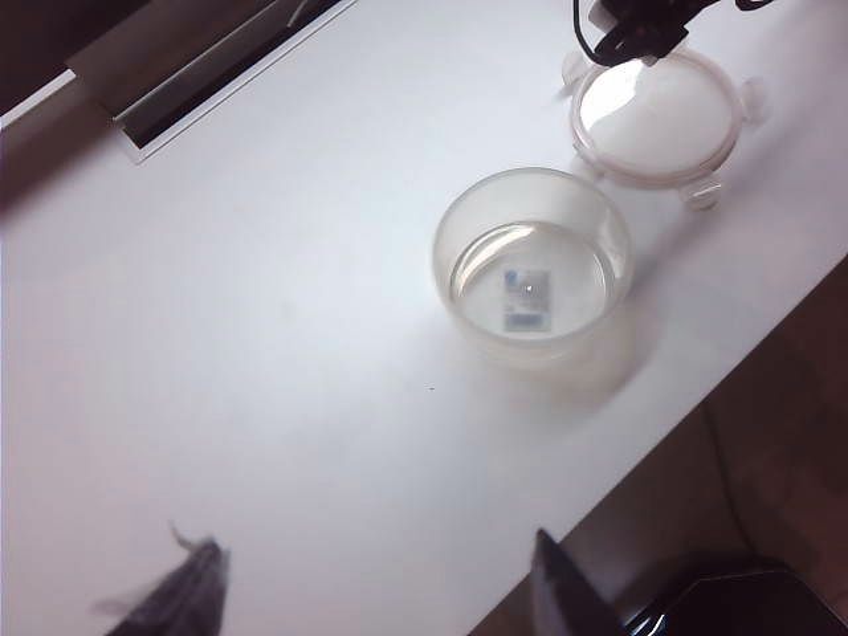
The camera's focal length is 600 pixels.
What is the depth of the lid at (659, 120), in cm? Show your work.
Real size ≈ 15.9 cm
Opposite edges: (574, 136), (741, 106)
Size in pixels = √((741 - 574)² + (136 - 106)²) = 170 px
Depth = focal length · real size / size in pixels = 600 · 15.9 / 170 = 56.1 cm
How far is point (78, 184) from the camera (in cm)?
62.8
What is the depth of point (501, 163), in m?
0.582
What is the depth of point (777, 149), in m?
0.555
